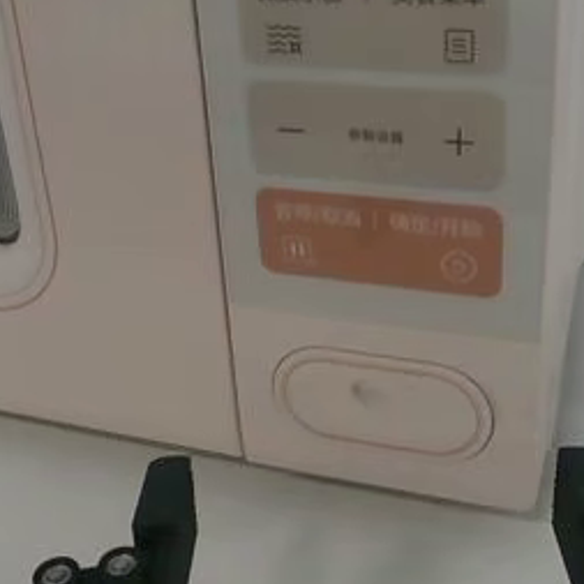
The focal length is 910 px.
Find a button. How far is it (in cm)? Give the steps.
Pixel: (386, 402)
Endpoints: (276, 386), (492, 420)
Size in pixels = sqrt((492 - 276)^2 + (420 - 386)^2) = 219 px
Physical size ≈ 5.6 cm
Distance from the camera = focal length * physical size / size in pixels = 910 * 5.6 / 219 = 23.3 cm
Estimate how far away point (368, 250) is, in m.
0.209
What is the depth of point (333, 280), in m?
0.215
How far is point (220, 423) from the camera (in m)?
0.249
